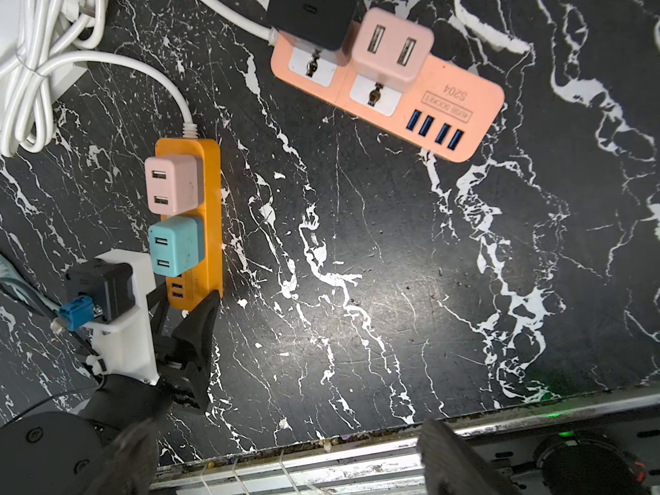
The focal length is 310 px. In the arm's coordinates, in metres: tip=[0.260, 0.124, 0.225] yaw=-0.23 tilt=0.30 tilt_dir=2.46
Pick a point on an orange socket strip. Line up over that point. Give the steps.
Orange socket strip: at (203, 279)
Spot straight below the gripper: (353, 239)
Offset right in the picture ≈ -0.139 m
Offset up in the picture ≈ -0.040 m
Picture right, in the arm's axes = (cos(yaw), sin(yaw)) = (cos(-0.23), sin(-0.23)) = (0.974, -0.228)
Picture up, in the arm's axes = (-sin(yaw), cos(yaw)) = (0.228, 0.974)
Move = offset right * picture right + offset up * picture up = -0.139 * (0.974, -0.228) + (-0.040) * (0.228, 0.974) = (-0.145, -0.007) m
Target = tip + move = (0.260, 0.124) + (-0.145, -0.007) = (0.115, 0.117) m
Length of the move = sqrt((-0.145)^2 + (-0.007)^2) = 0.145 m
Already lined up (within 0.02 m)? 0.145 >= 0.02, so no
